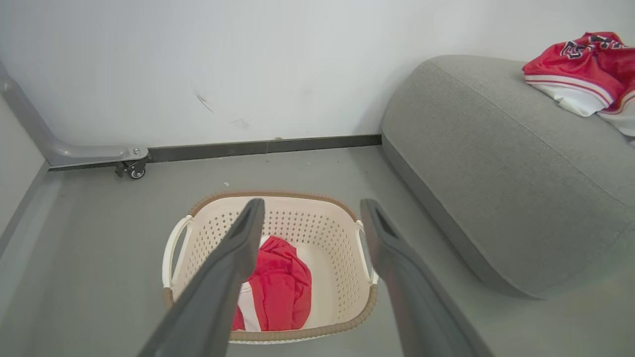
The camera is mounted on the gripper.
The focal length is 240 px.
Prompt: Estimate the distance from the camera to the shorts at pixel (280, 282). Answer in m. Answer in JSON.
Response: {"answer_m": 0.425}

Prompt: More than 0.1 metres between the camera and the basket at pixel (297, 335)? Answer in JSON.
Response: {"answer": true}

Prompt: what is distance of point (313, 28) to the camera
Answer in m. Answer in JSON.
Response: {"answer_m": 0.532}

Prompt: ok so point (247, 129) and point (272, 75), which one is further away from the camera in this shot
Answer in JSON.
Response: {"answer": "point (247, 129)"}

Prompt: How far back from the lens is point (325, 331)? Answer in m. Answer in JSON.
Response: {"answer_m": 0.288}

